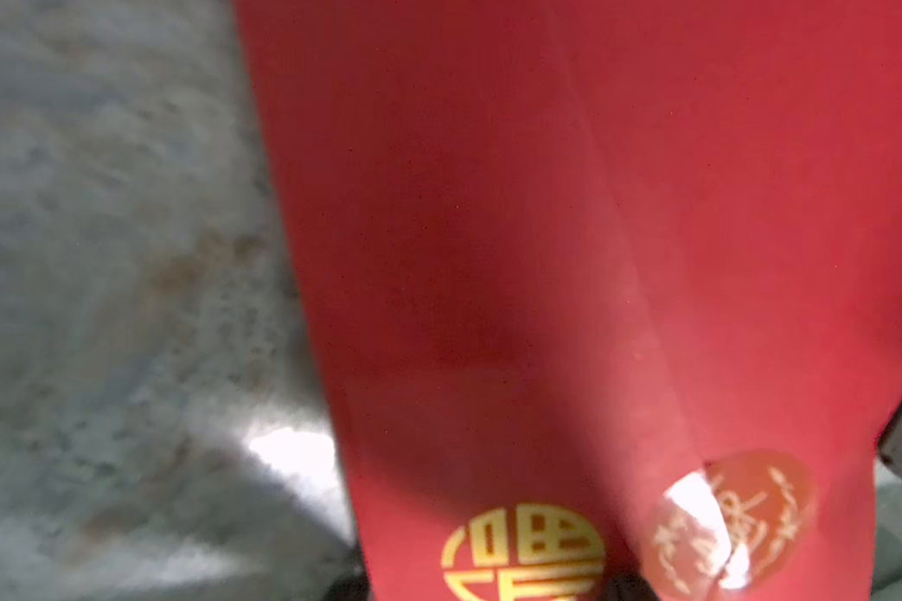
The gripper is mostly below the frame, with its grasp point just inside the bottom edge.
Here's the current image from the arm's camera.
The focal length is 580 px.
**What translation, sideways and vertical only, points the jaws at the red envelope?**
18 mm right / 83 mm up

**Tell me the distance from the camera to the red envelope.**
about 64 mm

